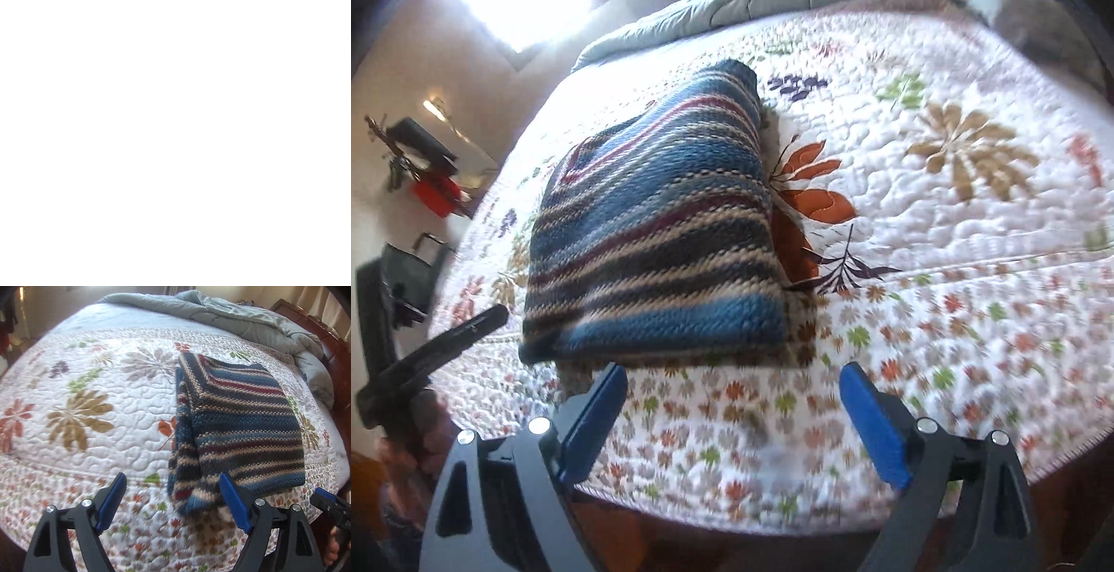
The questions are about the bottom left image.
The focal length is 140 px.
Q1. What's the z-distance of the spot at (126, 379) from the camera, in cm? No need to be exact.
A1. About 28 cm.

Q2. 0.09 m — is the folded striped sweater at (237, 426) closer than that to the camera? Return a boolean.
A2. false

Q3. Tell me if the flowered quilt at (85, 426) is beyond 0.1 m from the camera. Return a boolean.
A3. true

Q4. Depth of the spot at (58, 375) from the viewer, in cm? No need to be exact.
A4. About 26 cm from the camera.

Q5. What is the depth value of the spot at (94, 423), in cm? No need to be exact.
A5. Somewhere near 21 cm.

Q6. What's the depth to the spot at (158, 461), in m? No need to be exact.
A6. Depth: 0.20 m.

